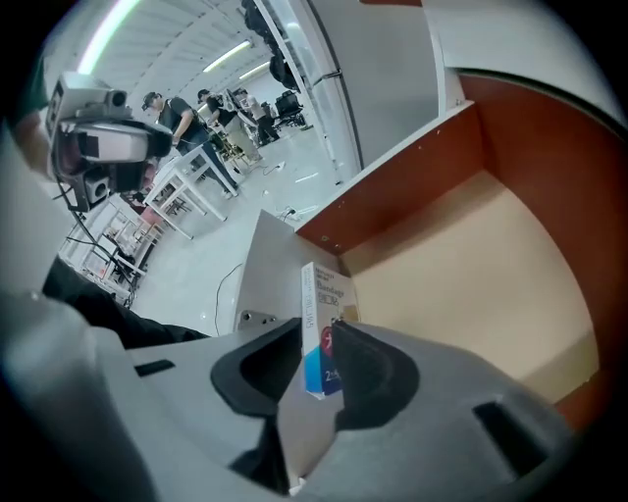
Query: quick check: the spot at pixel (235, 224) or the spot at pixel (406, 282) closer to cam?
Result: The spot at pixel (406, 282) is in front.
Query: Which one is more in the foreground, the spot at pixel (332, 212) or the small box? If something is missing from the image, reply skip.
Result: The closer one is the small box.
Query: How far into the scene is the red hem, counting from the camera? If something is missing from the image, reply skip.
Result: skip
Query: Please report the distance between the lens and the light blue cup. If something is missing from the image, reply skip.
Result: skip
